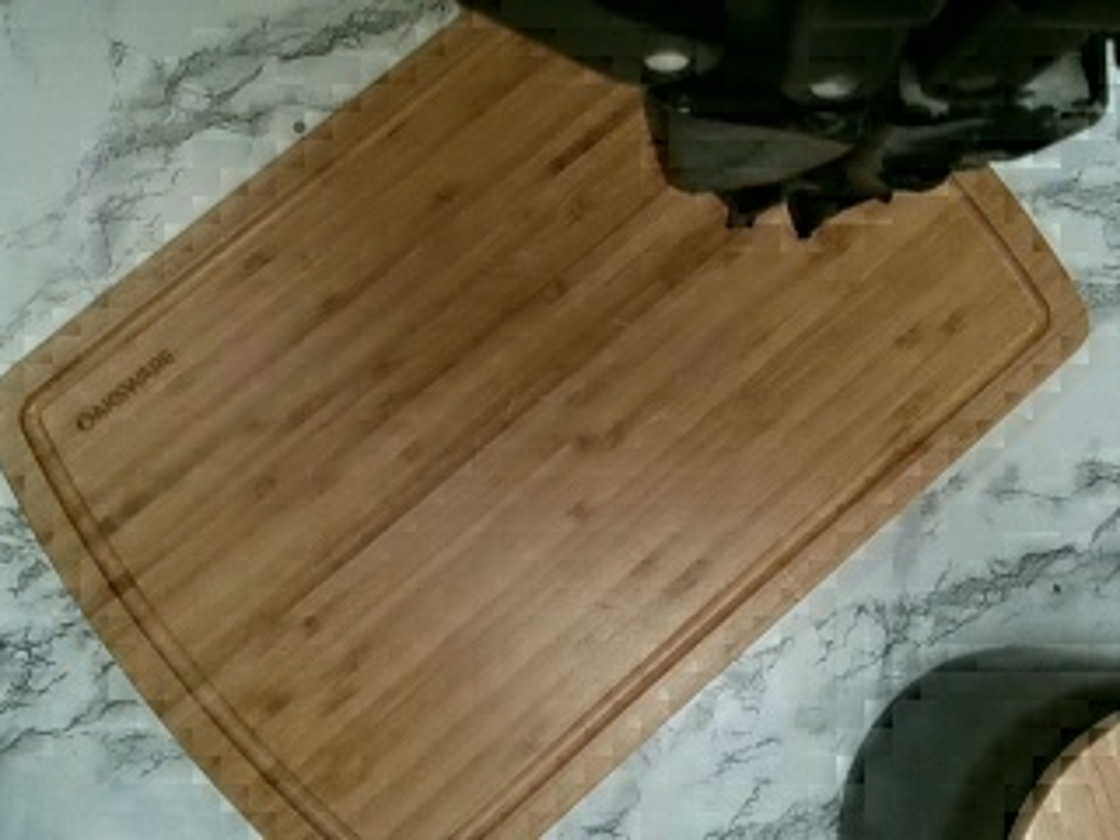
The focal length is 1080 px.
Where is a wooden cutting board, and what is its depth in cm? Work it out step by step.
Location: (530, 474)
Edges: (319, 131), (742, 648)
Apparent size = √((742 − 319)² + (648 − 131)²) = 668 px
True size ≈ 29.3 cm
Distance = focal length × true size / apparent size = 1080 × 29.3 / 668 = 47.4 cm
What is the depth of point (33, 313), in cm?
48.3
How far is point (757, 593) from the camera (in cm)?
44.8
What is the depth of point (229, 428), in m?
0.463
